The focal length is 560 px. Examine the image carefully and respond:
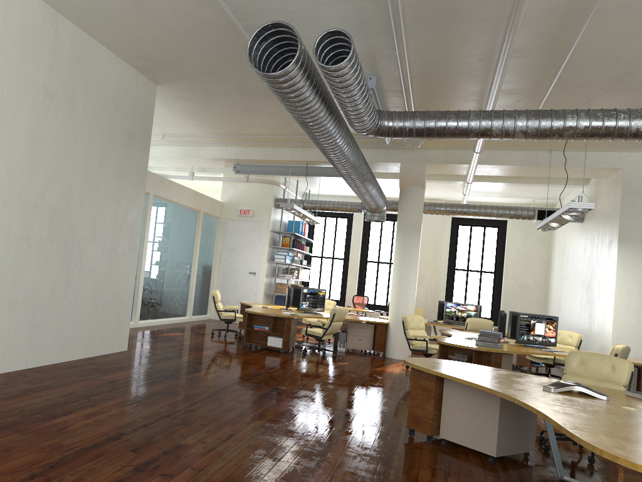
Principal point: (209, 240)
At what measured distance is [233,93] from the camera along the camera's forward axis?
932cm

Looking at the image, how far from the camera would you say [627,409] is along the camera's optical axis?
14.0 ft

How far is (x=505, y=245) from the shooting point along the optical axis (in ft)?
56.3

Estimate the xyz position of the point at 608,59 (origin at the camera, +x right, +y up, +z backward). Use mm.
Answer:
(4725, 2152, -6592)

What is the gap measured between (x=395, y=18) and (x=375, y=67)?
1448 millimetres

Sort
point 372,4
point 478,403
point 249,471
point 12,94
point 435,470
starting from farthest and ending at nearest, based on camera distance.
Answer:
point 12,94 > point 372,4 > point 478,403 > point 435,470 > point 249,471

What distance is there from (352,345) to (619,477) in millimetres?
9400

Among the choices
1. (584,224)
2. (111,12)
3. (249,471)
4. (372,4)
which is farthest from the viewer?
(584,224)

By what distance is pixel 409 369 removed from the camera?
10355 millimetres

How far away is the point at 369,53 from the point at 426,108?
2399 mm

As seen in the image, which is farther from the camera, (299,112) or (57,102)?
(57,102)

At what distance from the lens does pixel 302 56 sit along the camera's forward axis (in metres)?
5.23

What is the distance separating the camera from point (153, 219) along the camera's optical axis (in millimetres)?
12947

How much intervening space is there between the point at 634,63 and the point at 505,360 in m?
4.48

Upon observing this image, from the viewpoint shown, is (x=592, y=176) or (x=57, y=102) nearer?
(x=57, y=102)

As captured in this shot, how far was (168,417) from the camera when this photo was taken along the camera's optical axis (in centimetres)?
540

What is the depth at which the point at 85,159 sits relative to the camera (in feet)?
25.2

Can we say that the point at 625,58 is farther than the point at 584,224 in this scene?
No

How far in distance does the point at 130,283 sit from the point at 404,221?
628 centimetres

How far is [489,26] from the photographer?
611 cm

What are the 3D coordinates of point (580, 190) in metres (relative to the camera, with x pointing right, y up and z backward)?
(8.93, 1.22, -13.39)

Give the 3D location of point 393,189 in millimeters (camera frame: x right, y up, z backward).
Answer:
(5512, 1554, -16702)

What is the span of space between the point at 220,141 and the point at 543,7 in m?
7.96
